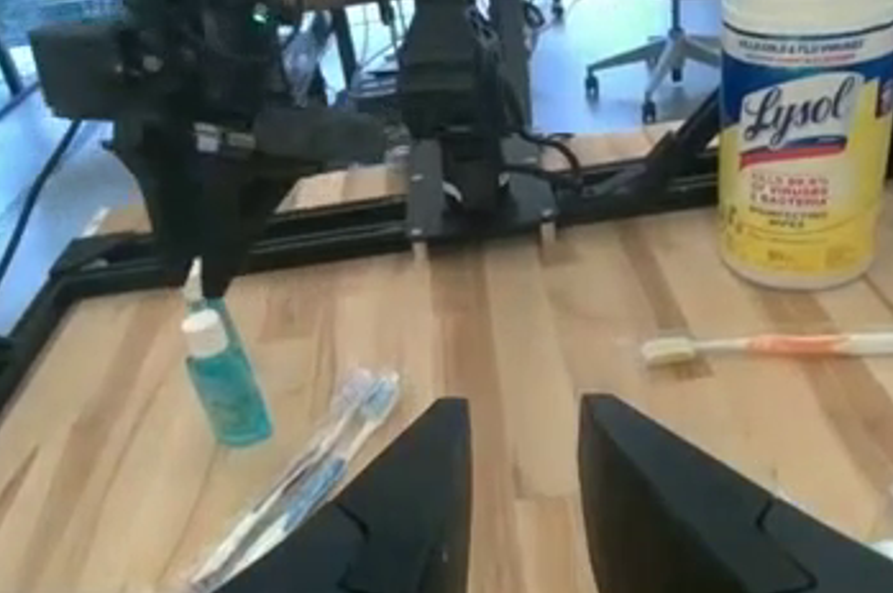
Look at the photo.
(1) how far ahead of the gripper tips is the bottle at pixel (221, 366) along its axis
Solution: 34.7 centimetres
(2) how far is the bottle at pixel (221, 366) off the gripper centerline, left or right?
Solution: 15.1 centimetres left
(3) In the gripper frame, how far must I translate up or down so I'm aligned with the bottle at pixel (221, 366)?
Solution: 16.5 centimetres down
